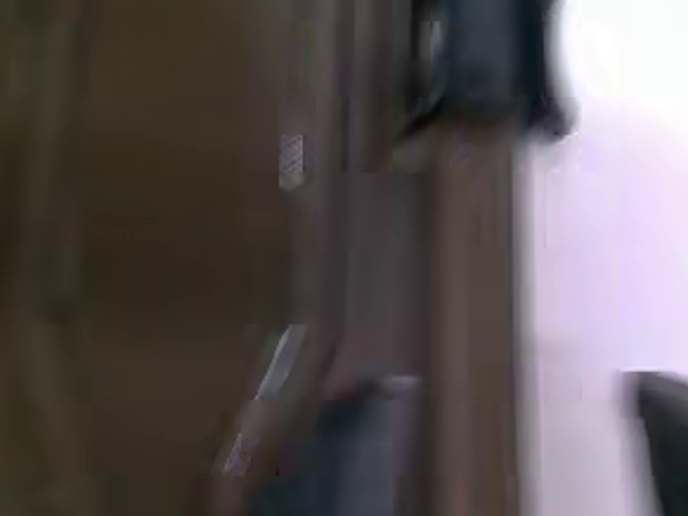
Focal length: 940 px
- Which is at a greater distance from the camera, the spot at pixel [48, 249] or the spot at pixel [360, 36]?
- the spot at pixel [360, 36]
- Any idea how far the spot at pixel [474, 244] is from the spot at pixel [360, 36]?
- about 32 millimetres
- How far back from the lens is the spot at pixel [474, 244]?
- about 117 millimetres
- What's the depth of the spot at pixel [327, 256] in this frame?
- about 114 millimetres
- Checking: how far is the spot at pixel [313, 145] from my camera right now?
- about 118 millimetres
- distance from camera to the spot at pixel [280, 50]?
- about 121 millimetres
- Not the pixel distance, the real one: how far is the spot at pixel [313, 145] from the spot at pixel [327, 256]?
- about 14 millimetres
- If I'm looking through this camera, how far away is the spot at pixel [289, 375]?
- about 106 millimetres
